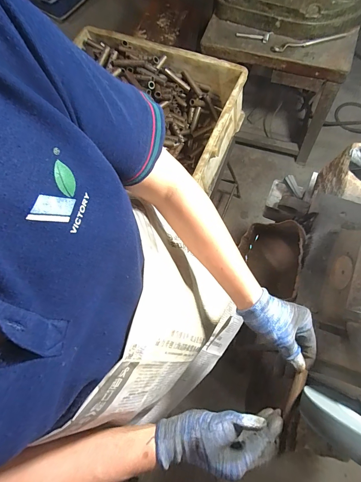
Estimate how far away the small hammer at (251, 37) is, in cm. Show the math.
Edge pixels: (235, 36), (270, 37)
True span parallel to the image plane ~ 11.8 cm
Span in pixels = sqrt((270 - 235)**2 + (37 - 36)**2) = 35 px
Focal length ~ 280 px
Depth = focal length * true span / span in pixels = 280 * 11.8 / 35 = 94.4 cm
